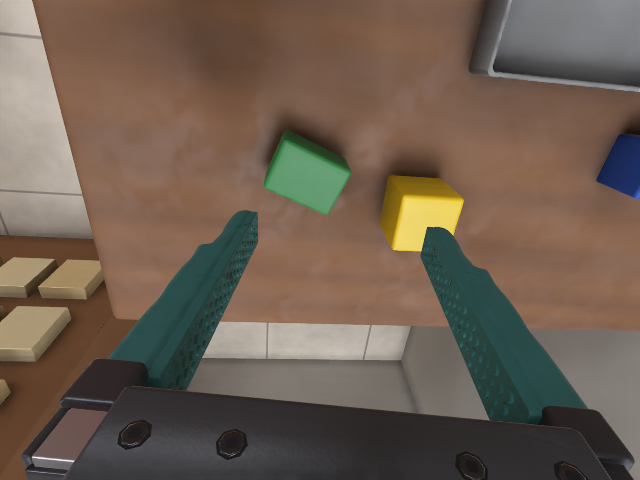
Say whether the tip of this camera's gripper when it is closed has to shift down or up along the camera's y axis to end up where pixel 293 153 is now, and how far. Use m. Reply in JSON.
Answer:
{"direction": "up", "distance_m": 0.054}

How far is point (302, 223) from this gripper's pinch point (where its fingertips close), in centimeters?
12.3

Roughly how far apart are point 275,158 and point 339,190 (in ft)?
0.16

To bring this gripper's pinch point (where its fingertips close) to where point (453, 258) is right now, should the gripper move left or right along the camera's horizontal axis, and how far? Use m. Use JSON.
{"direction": "right", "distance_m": 0.043}

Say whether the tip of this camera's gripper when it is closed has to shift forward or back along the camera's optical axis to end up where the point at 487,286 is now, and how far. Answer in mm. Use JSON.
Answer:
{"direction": "back", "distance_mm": 50}

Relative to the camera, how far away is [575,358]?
2.051 ft

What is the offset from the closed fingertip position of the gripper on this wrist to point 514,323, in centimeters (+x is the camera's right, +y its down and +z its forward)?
(4.7, 2.7, -6.7)

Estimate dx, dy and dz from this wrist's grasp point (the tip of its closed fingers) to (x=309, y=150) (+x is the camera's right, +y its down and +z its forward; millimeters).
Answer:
(-17, -57, 59)

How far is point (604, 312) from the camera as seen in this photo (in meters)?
0.36

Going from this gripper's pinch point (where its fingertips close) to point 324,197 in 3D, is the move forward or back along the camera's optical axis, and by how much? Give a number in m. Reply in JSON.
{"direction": "forward", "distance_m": 0.074}

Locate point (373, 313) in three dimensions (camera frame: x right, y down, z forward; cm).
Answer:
(5.4, 7.4, 34.2)

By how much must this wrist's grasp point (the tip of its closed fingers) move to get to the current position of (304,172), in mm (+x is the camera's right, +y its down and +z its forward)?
(-21, -43, 64)

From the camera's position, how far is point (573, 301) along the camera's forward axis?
35.2 centimetres

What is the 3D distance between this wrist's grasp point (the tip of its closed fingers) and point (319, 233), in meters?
0.13

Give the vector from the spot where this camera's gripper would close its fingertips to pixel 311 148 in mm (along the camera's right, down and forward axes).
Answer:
(-16, -60, 65)

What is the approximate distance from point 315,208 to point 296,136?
53 millimetres

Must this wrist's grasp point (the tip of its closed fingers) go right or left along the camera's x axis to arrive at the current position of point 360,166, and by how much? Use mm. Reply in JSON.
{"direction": "right", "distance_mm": 22}

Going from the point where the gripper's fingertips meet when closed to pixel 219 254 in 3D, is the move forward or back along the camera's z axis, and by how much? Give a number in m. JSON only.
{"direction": "back", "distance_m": 0.044}

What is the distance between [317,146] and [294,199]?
1.70 inches

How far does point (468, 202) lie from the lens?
28.8cm
